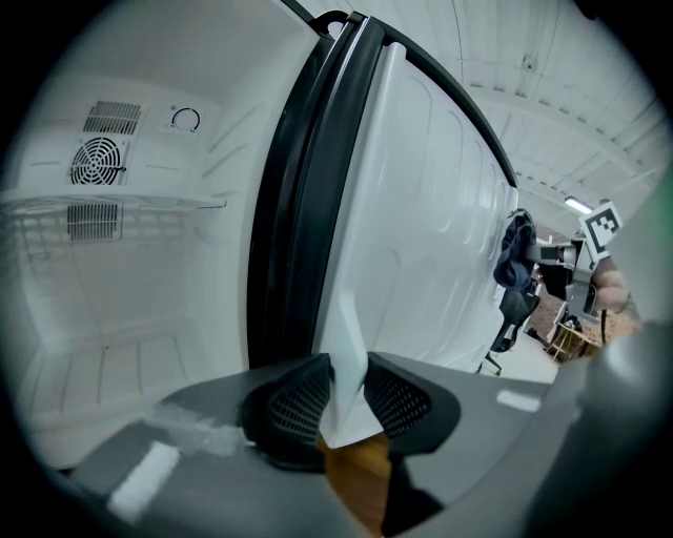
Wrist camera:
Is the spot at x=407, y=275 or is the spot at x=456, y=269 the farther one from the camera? spot at x=456, y=269
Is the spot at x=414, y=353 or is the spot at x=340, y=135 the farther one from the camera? spot at x=414, y=353
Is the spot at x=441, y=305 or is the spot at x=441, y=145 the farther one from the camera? spot at x=441, y=305
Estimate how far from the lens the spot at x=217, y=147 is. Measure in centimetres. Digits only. 13.4
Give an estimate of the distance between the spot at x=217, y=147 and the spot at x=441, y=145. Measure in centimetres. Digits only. 25.5
